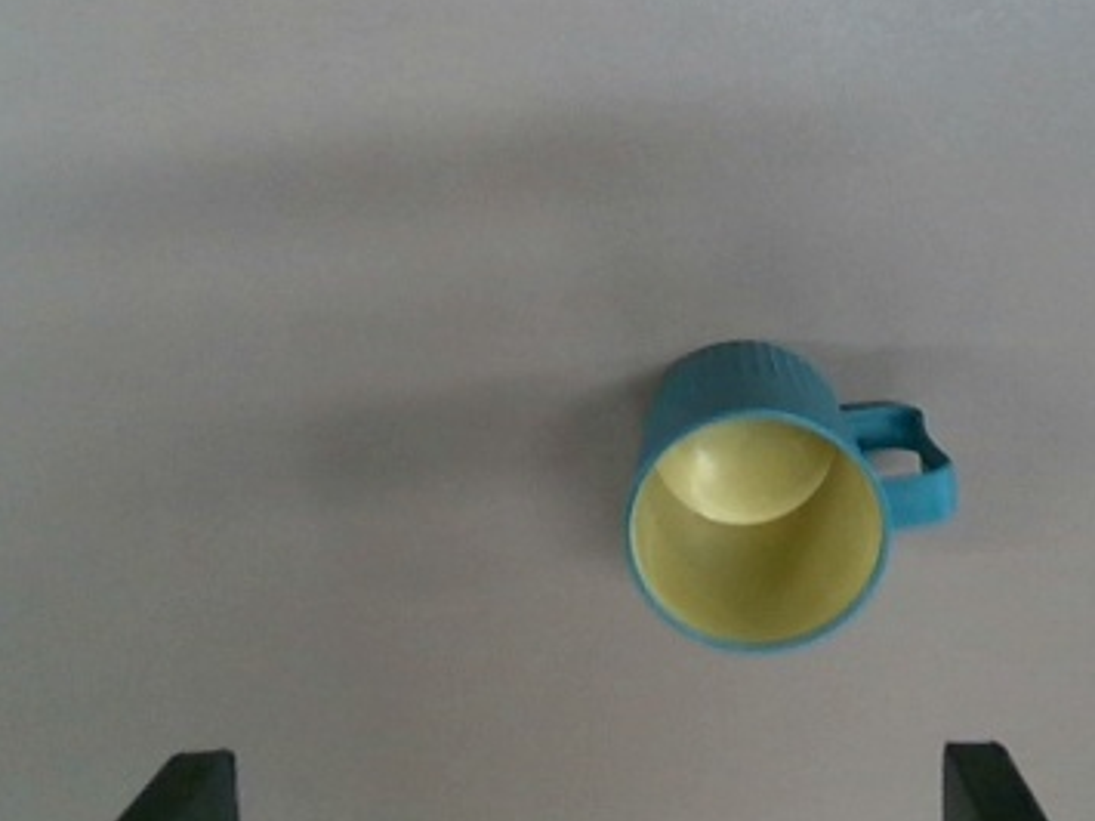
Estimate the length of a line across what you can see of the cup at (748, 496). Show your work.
Real size ≈ 8.5 cm
Opposite edges: (642, 447), (885, 560)
Apparent size = sqrt((885 - 642)^2 + (560 - 447)^2) = 268 px
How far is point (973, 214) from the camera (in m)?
0.439
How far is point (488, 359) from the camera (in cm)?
45.6
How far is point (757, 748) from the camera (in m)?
0.495
